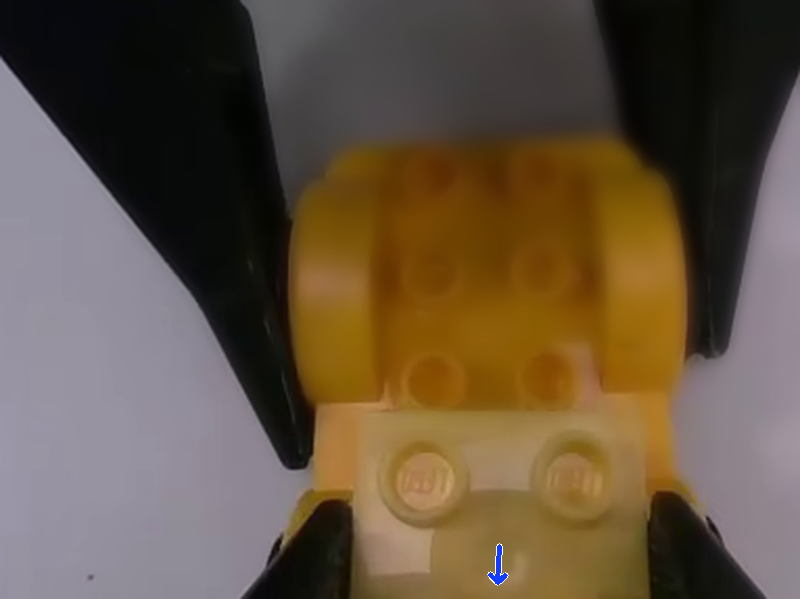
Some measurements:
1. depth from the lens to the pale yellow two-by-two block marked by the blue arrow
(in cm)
Somewhere near 8.8 centimeters.
